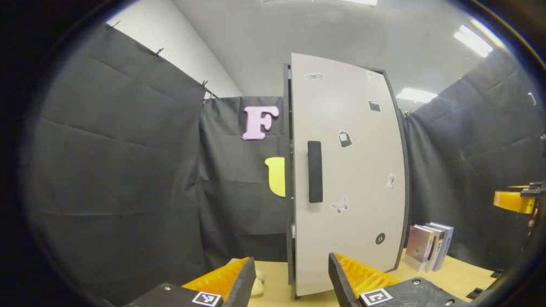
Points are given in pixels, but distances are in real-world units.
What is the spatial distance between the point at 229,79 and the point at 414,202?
2.938 meters

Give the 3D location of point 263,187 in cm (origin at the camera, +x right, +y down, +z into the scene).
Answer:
(-6.6, 24.9, 111.4)

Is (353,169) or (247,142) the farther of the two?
(247,142)

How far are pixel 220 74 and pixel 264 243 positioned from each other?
2.378 meters

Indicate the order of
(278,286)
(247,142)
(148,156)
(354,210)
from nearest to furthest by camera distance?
(354,210) → (278,286) → (148,156) → (247,142)

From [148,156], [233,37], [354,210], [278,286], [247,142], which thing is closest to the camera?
[354,210]

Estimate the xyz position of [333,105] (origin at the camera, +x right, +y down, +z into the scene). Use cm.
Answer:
(15.0, -14.0, 40.7)

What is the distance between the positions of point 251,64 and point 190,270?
2.864 meters

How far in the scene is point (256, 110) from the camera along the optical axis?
4.559ft

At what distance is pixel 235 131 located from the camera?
1264mm

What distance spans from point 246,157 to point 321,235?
929mm

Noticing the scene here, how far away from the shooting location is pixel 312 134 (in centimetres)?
37.9

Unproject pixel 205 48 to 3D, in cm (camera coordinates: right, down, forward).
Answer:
(-91.0, -157.3, 177.6)

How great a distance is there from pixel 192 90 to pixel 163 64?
1.217ft

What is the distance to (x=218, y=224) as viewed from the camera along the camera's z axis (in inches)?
39.55

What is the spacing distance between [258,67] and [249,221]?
2.464m

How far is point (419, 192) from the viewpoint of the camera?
100.2cm

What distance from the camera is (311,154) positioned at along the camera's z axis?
1.130 feet

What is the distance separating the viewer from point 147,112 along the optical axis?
0.807m

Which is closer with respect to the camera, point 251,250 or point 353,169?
point 353,169

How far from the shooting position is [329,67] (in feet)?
1.437

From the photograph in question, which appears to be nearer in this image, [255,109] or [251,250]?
[251,250]

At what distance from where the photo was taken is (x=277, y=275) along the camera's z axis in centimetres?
66.4
